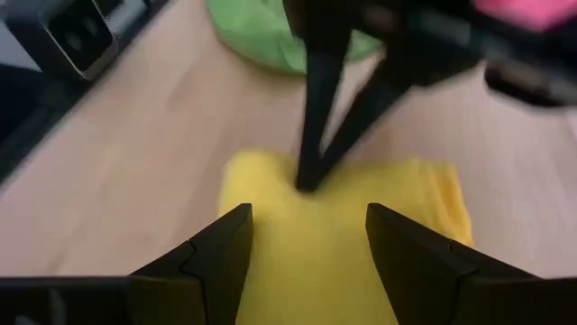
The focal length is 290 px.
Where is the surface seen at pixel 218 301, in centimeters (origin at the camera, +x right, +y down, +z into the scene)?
(-1.6, 3.2, 6.8)

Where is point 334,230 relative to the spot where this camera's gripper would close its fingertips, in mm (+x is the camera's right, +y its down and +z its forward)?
(13, 14, 36)

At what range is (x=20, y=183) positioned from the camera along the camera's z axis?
16.3cm

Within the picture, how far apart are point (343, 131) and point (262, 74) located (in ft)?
0.407

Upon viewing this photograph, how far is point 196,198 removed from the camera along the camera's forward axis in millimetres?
162

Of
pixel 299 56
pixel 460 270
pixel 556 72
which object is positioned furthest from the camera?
pixel 299 56

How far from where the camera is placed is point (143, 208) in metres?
0.157

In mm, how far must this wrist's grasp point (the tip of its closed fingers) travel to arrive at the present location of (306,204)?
41

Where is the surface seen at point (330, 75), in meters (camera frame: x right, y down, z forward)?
(0.017, -0.034, 0.114)

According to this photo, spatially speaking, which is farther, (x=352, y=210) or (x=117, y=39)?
(x=117, y=39)

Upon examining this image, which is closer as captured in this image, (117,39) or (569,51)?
(569,51)

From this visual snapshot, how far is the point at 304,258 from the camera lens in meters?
0.138

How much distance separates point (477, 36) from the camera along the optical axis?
0.102 metres

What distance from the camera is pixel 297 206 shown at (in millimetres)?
150

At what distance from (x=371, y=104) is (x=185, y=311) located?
9.5cm

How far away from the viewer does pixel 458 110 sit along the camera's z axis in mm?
208

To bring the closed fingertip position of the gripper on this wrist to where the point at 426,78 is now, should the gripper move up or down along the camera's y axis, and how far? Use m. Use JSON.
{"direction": "up", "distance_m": 0.050}

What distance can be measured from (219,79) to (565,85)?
192 mm

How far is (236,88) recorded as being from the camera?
0.698 feet

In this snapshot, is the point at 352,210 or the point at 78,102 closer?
the point at 352,210

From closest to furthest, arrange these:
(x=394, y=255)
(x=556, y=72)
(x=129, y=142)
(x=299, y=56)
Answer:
1. (x=394, y=255)
2. (x=556, y=72)
3. (x=129, y=142)
4. (x=299, y=56)

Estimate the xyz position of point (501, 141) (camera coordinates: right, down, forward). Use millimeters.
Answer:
(144, -15, 194)

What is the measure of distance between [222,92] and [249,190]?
0.299 ft

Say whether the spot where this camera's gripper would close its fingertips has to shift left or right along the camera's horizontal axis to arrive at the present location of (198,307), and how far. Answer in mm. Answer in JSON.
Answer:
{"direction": "left", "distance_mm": 27}

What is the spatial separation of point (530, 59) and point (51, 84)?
0.276 meters

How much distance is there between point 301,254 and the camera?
0.455 ft
